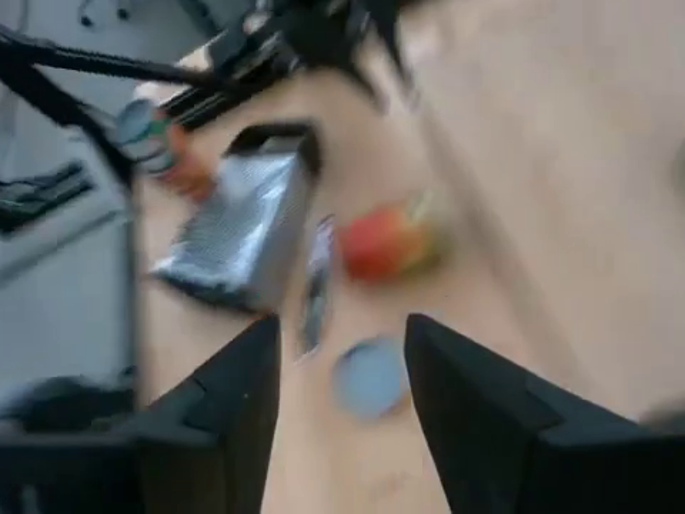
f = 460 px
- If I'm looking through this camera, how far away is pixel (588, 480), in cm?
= 5.1
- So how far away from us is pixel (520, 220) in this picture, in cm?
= 39.3
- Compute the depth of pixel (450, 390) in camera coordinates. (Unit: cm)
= 8.3
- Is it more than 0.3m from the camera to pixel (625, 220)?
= Yes
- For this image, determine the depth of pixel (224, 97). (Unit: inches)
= 26.2
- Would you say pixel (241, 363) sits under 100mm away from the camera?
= Yes
